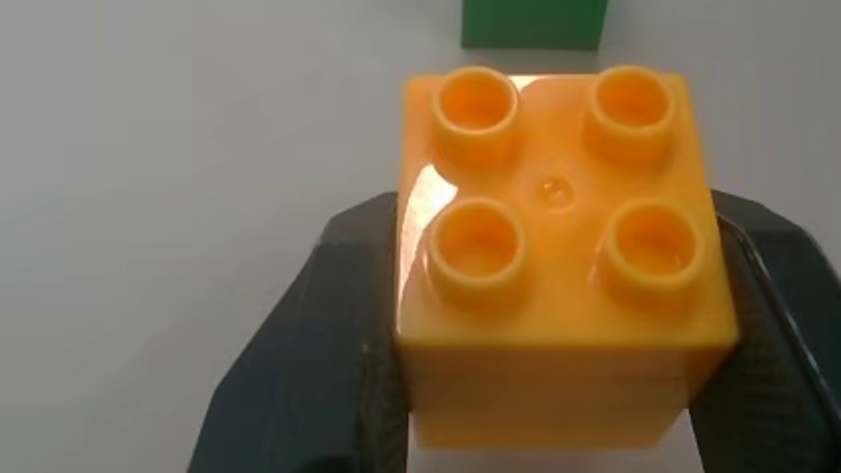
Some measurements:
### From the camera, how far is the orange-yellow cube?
About 2.9 in

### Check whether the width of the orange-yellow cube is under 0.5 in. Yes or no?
No

